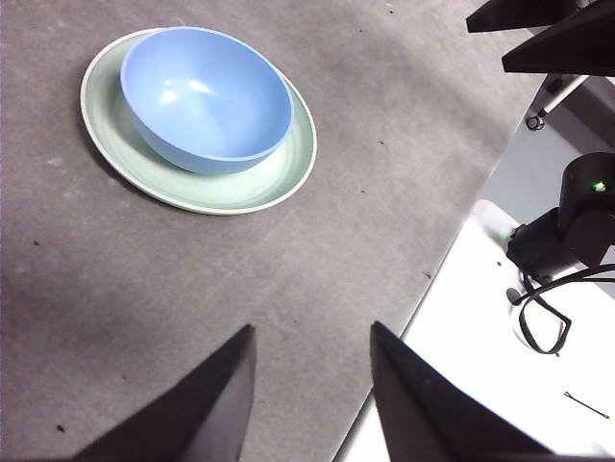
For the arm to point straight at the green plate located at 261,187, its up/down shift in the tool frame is 30 millimeters down.
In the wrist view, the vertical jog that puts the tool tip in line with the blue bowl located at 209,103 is 40 millimeters up.
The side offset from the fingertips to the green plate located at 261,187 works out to 49 millimeters left.
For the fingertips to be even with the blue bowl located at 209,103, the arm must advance 320 millimeters.
